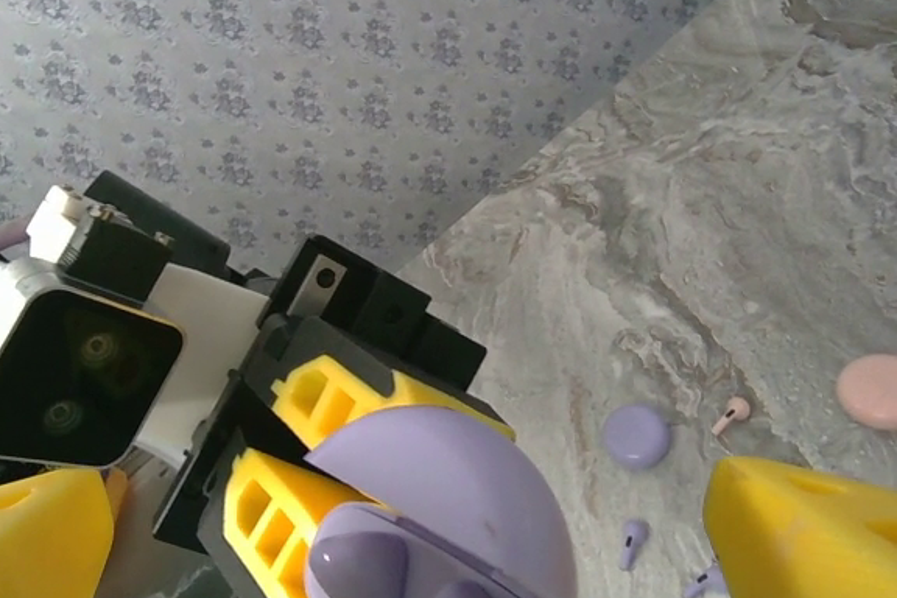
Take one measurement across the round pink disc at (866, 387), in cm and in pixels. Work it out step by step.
Actual size: about 4.4 cm
Edges: (866, 357), (866, 425)
Apparent size = 425 - 357 = 68 px
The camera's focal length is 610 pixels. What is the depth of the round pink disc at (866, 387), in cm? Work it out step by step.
Depth = focal length * actual size / apparent size = 610 * 4.4 / 68 = 39.5 cm
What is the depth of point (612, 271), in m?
0.59
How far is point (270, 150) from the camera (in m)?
0.74
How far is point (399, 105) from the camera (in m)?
0.76
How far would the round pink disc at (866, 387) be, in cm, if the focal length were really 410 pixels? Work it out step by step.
Depth = focal length * actual size / apparent size = 410 * 4.4 / 68 = 26.5 cm
